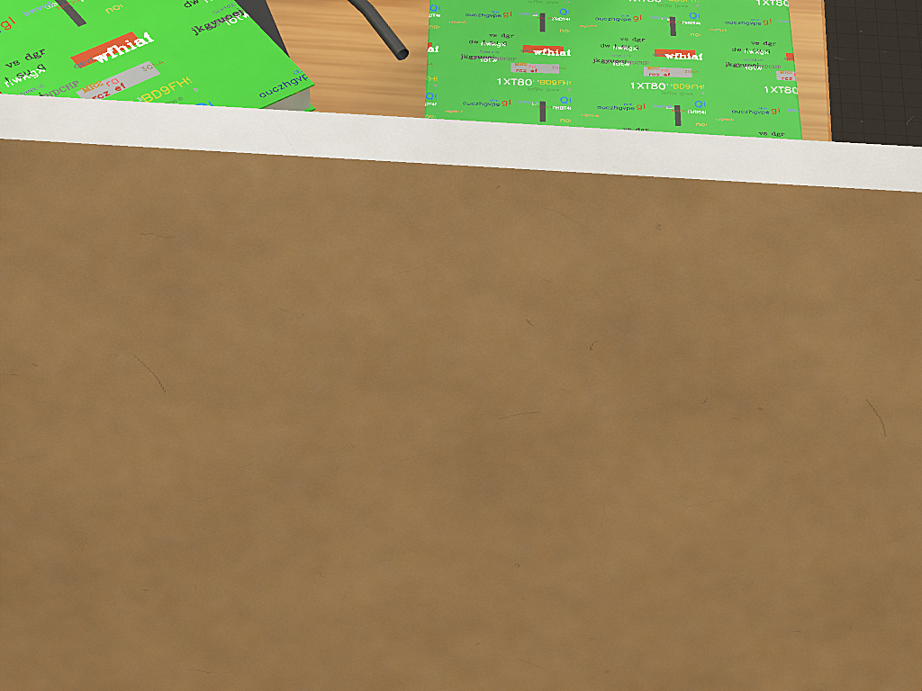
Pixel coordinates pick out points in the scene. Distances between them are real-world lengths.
Distance, point column 881, row 284 to point column 474, row 177? A rough figure will do. Write numbers in words. Five inches.
Are the camera and point column 474, row 177 separated by more than 70 inches? No.
Not the pixel distance, the real one: how far is point column 540, row 48 from point column 836, row 35? A rough figure will do. Write numbers in words. Sixty-two inches.
Point column 881, row 284 or point column 555, row 111: which one is nearer the camera? Point column 881, row 284.
